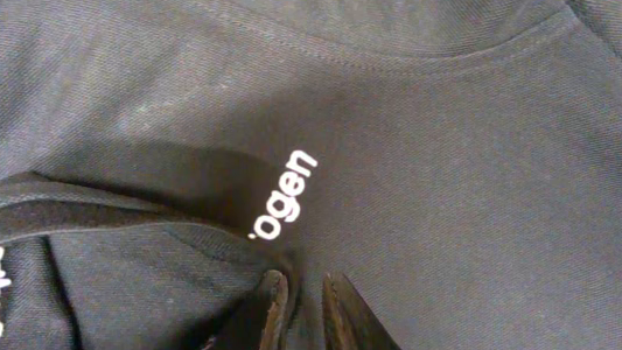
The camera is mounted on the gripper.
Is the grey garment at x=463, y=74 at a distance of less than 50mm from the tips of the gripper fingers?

no

